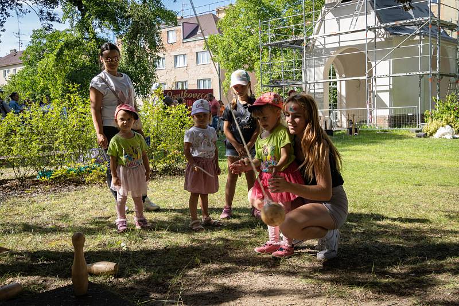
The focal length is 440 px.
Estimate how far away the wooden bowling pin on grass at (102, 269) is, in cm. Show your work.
Edge pixels: (87, 268), (118, 267)
Real size ≈ 23.7 cm
Apparent size = sqrt((118 - 87)^2 + (268 - 267)^2) = 31 px
Depth = focal length * real size / apparent size = 440 * 23.7 / 31 = 336.4 cm
